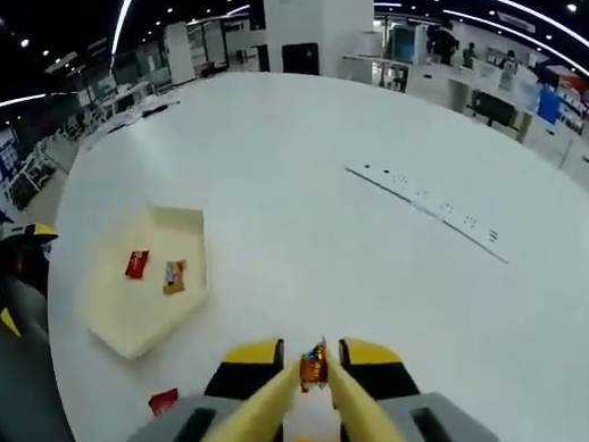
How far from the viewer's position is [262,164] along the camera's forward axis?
42.2cm

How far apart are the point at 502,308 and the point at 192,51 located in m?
7.269

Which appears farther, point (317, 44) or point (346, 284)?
point (317, 44)

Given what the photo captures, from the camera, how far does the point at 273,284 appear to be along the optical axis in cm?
24.5

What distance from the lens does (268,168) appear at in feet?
1.343

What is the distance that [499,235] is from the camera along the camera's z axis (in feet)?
0.829

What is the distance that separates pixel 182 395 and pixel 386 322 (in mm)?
210

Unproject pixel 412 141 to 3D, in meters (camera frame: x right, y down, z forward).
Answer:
(0.253, -0.179, 0.458)

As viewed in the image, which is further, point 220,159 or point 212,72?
point 212,72

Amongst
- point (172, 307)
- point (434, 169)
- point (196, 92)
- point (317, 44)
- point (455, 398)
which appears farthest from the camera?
point (317, 44)

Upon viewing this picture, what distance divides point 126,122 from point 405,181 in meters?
1.257

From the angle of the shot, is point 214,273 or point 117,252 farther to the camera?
point 117,252

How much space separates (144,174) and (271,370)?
543mm

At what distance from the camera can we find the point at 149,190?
0.413 metres

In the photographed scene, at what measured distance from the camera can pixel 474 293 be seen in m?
0.203

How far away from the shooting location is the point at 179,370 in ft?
0.590

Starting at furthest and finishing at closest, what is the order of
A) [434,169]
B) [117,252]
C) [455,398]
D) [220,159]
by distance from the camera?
[220,159] → [434,169] → [117,252] → [455,398]

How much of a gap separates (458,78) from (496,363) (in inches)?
86.36

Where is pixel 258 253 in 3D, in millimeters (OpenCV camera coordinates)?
(-42, 38, 277)

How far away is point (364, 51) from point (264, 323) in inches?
106.30

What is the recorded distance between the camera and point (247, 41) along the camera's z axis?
474.4 cm

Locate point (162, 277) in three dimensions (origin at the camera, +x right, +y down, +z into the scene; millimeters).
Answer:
(-164, 67, 256)

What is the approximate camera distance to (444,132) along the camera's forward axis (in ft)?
1.639
